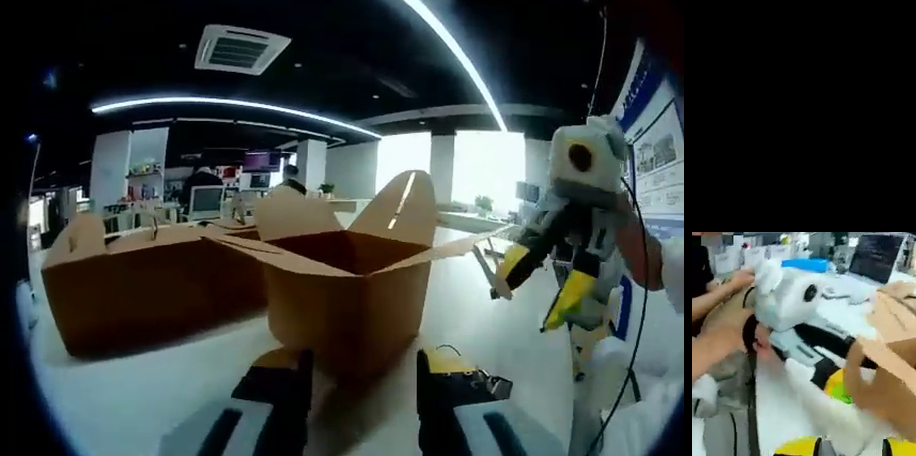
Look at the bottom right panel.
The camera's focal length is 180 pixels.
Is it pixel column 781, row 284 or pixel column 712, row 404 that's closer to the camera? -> Pixel column 781, row 284.
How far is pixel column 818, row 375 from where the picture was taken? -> About 18.4 cm.
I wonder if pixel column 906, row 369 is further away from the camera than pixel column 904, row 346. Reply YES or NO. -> NO.
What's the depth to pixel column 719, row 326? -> About 26.9 cm.
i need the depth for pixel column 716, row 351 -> About 26.7 cm.
